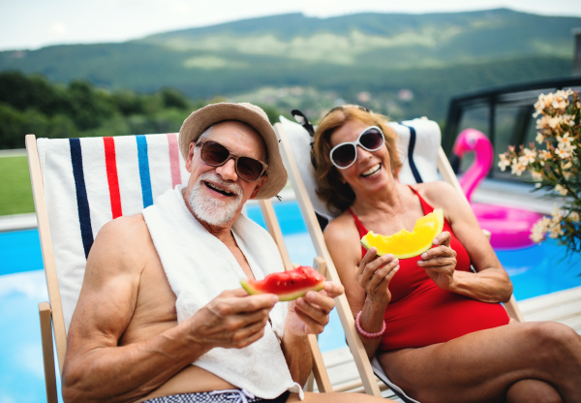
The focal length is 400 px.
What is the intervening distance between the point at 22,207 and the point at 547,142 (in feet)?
38.5

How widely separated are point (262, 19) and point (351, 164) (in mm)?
69642

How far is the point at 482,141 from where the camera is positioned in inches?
241

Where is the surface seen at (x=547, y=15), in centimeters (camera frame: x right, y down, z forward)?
(3173, -2300, 4969)

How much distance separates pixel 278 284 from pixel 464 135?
5722mm

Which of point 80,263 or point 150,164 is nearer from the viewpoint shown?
point 80,263

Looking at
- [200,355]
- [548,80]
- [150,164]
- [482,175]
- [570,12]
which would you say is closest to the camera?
[200,355]

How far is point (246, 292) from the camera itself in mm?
1588

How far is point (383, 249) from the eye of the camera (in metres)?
2.31

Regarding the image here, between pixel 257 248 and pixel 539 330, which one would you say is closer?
pixel 539 330

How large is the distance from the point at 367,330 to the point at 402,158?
6.11 ft

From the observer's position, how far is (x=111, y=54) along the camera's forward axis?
166 ft

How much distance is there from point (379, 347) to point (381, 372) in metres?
0.16

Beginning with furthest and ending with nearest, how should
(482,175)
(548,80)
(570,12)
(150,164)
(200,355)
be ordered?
1. (570,12)
2. (548,80)
3. (482,175)
4. (150,164)
5. (200,355)

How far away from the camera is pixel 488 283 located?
104 inches

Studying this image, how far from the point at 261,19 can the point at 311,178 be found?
227ft

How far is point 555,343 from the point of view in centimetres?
196

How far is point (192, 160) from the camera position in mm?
2457

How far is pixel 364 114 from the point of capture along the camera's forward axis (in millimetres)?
3258

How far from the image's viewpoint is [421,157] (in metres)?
3.99

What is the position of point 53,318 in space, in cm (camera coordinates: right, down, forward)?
(-128, 63, 217)

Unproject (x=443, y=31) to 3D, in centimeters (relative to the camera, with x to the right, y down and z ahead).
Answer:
(2306, -2554, 6050)

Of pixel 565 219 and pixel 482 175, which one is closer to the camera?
pixel 565 219
